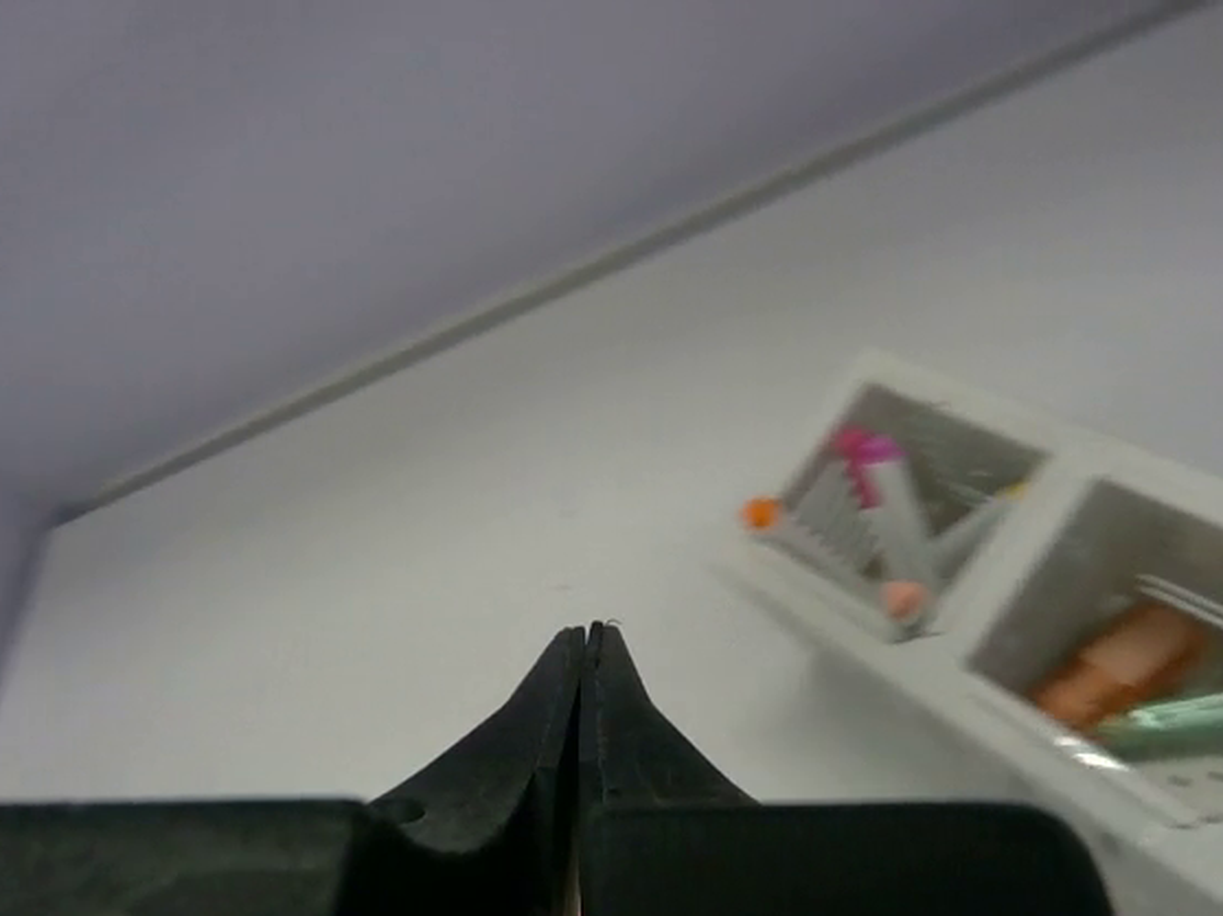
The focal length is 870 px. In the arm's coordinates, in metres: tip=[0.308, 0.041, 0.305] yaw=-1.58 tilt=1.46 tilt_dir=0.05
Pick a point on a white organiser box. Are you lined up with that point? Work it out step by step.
White organiser box: pixel (1110, 516)
Where the gripper would land, going straight down: (950, 896)
Offset right in the picture ≈ 0.094 m
Offset up in the picture ≈ 0.088 m
Picture right, in the arm's axes = (cos(yaw), sin(yaw)) = (cos(-1.58), sin(-1.58)) = (-0.009, -1.000)
Picture up, in the arm's axes = (-sin(yaw), cos(yaw)) = (1.000, -0.009)
Move = offset right · picture right + offset up · picture up = 0.094 · (-0.009, -1.000) + 0.088 · (1.000, -0.009) = (0.087, -0.095) m
Target = tip + move = (0.308, 0.041) + (0.087, -0.095) = (0.395, -0.054) m
Distance to move = √(0.087² + (-0.095)²) = 0.129 m
Lined up (within 0.02 m)? 0.129 ≥ 0.02, so no
